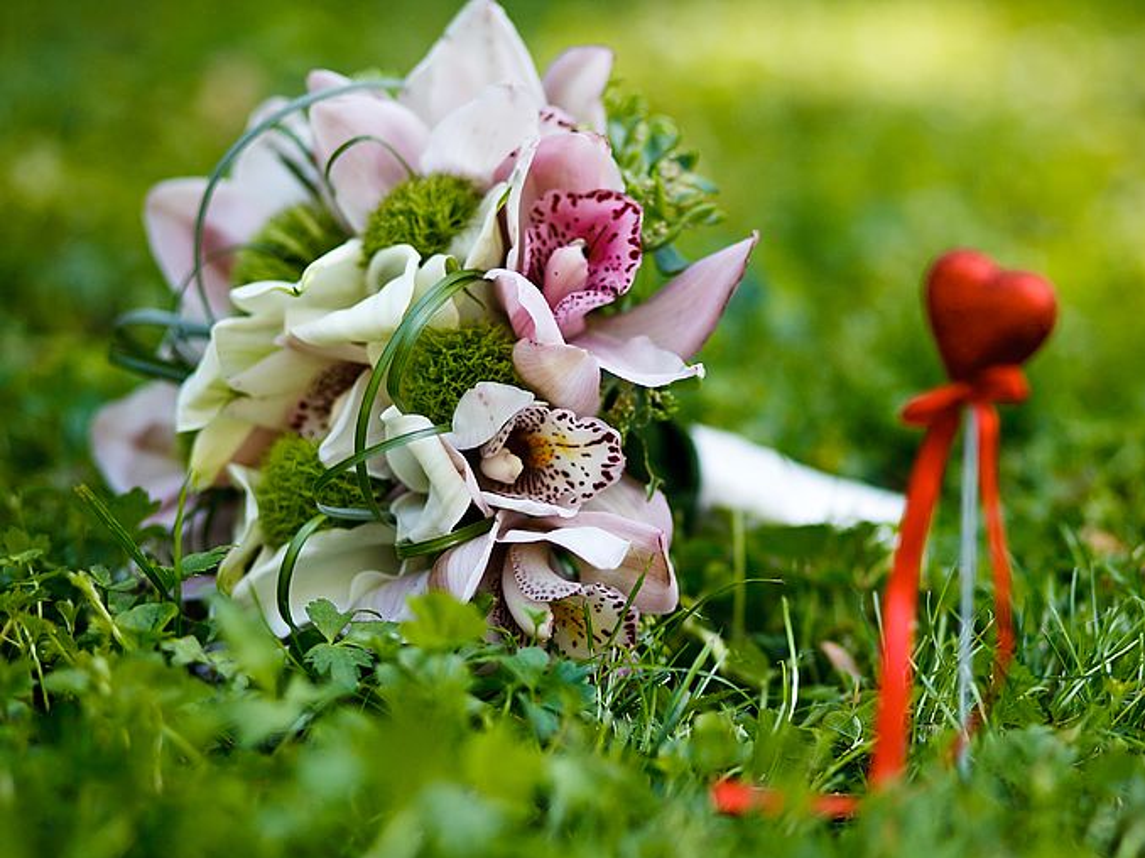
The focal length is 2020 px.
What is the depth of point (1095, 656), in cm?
60.6
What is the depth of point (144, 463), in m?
0.669
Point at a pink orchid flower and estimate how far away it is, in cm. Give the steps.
Position in the image: (553, 580)
Edges: (357, 600), (667, 556)
Size in the image = sqrt((667 - 357)**2 + (600 - 556)**2) = 313 px
True size ~ 9.0 cm
Distance from the camera = focal length * true size / size in the image = 2020 * 9.0 / 313 = 58.1 cm
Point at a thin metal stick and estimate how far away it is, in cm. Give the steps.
Position in the image: (966, 578)
Edges: (963, 771), (970, 406)
Size in the image = sqrt((970 - 963)**2 + (771 - 406)**2) = 365 px
True size ~ 9.9 cm
Distance from the camera = focal length * true size / size in the image = 2020 * 9.9 / 365 = 54.8 cm
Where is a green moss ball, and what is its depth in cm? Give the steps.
Position in the image: (455, 367)
Edges: (397, 401), (514, 333)
Size in the image = sqrt((514 - 397)**2 + (401 - 333)**2) = 135 px
True size ~ 3.8 cm
Distance from the camera = focal length * true size / size in the image = 2020 * 3.8 / 135 = 56.9 cm
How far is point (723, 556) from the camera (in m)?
0.682
